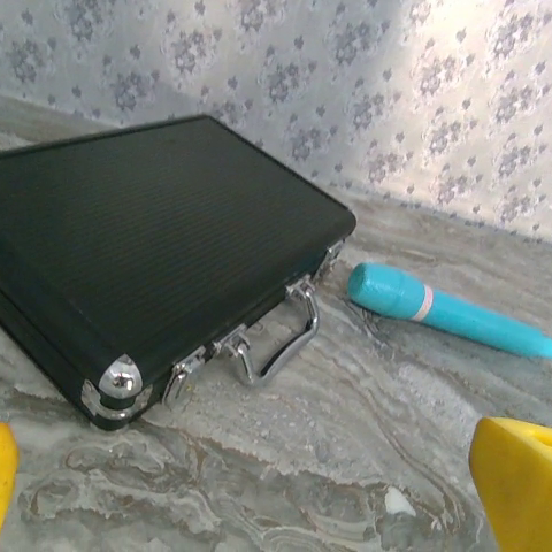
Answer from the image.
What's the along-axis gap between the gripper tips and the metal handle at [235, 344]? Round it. ~19 cm
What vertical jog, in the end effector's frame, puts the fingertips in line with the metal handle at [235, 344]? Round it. Down 10 cm
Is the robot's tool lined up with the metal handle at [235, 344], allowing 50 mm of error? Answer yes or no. No
